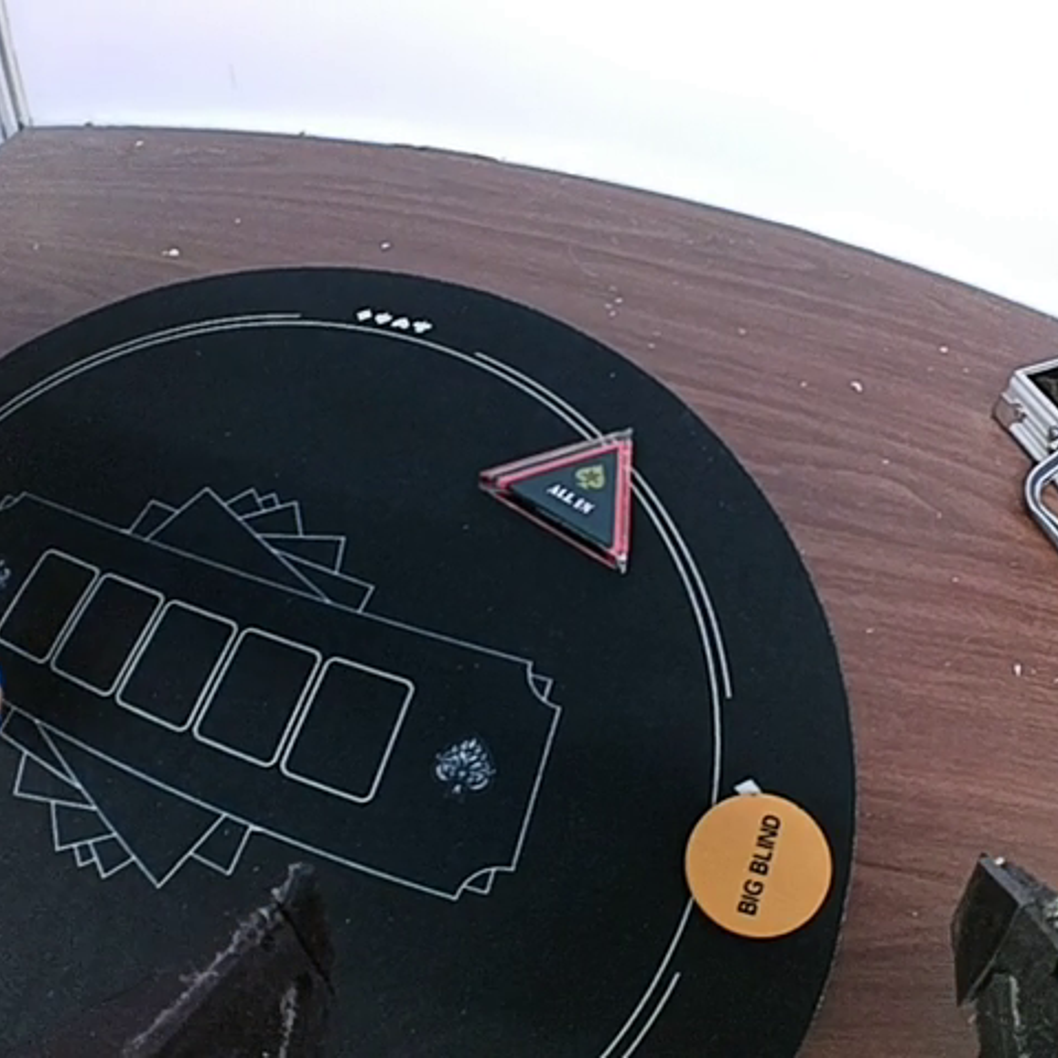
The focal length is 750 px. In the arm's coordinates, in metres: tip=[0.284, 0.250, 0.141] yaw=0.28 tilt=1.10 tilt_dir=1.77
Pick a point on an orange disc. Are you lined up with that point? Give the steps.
Orange disc: pixel (757, 854)
Going straight down, the gripper lands at: (592, 983)
Offset right in the picture ≈ 0.051 m
Offset up in the picture ≈ 0.041 m
Picture right, in the arm's axes = (cos(yaw), sin(yaw)) = (cos(0.28), sin(0.28)) = (0.961, 0.276)
Picture up, in the arm's axes = (-sin(yaw), cos(yaw)) = (-0.276, 0.961)
Move = offset right · picture right + offset up · picture up = 0.051 · (0.961, 0.276) + 0.041 · (-0.276, 0.961) = (0.038, 0.053) m
Target = tip + move = (0.284, 0.250) + (0.038, 0.053) = (0.322, 0.303) m
Length of the move = √(0.038² + 0.053²) = 0.065 m
Lined up (within 0.02 m)? 0.065 ≥ 0.02, so no
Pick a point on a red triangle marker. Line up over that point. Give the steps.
Red triangle marker: pixel (571, 490)
Going straight down, the gripper lands at: (592, 983)
Offset right in the picture ≈ -0.013 m
Offset up in the picture ≈ 0.183 m
Picture right, in the arm's axes = (cos(yaw), sin(yaw)) = (cos(0.28), sin(0.28)) = (0.961, 0.276)
Picture up, in the arm's axes = (-sin(yaw), cos(yaw)) = (-0.276, 0.961)
Move = offset right · picture right + offset up · picture up = -0.013 · (0.961, 0.276) + 0.183 · (-0.276, 0.961) = (-0.063, 0.172) m
Target = tip + move = (0.284, 0.250) + (-0.063, 0.172) = (0.221, 0.422) m
Length of the move = √((-0.063)² + 0.172²) = 0.183 m
Lined up before the move (within 0.02 m)? 0.183 ≥ 0.02, so no
